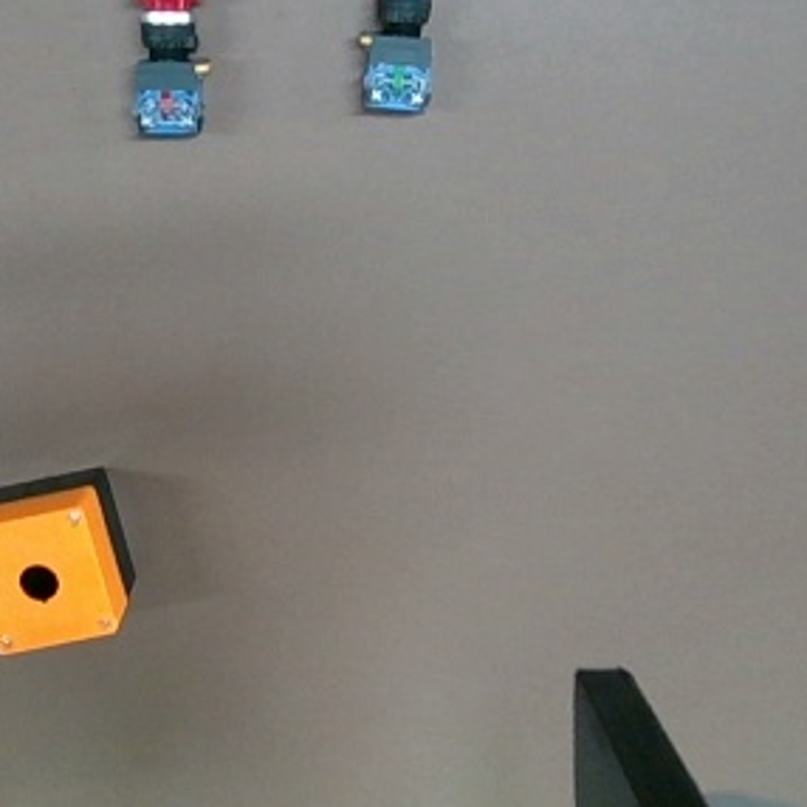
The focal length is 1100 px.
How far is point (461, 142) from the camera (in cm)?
61.4
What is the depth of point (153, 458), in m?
0.655
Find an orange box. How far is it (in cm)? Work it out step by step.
Location: (46, 551)
Edge pixels: (33, 484), (64, 642)
Apparent size = √((64 - 33)² + (642 - 484)²) = 161 px
Physical size ≈ 9.1 cm
Distance from the camera = focal length × physical size / apparent size = 1100 × 9.1 / 161 = 62.2 cm
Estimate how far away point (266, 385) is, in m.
0.645
